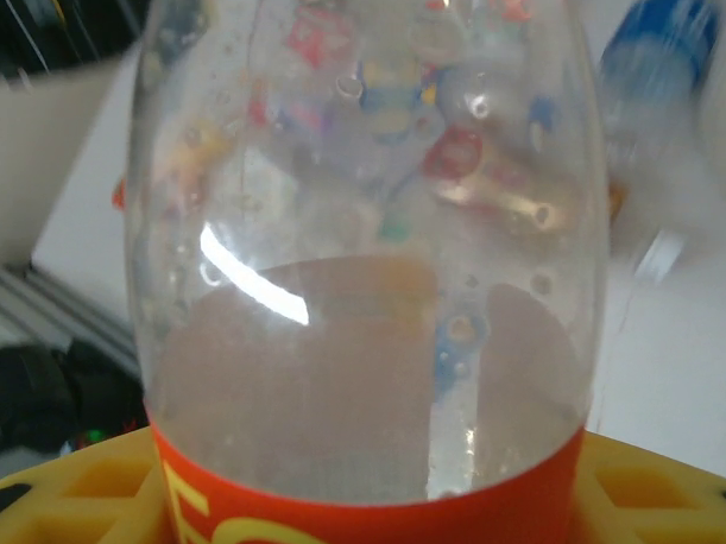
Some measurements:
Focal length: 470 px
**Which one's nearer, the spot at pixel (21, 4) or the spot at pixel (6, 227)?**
Closer: the spot at pixel (21, 4)

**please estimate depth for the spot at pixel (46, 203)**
0.66 meters or so.

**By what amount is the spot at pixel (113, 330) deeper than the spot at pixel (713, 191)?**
0.20 meters.

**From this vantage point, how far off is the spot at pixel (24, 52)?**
Close to 0.21 meters.

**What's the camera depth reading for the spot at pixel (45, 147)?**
About 0.63 meters from the camera.

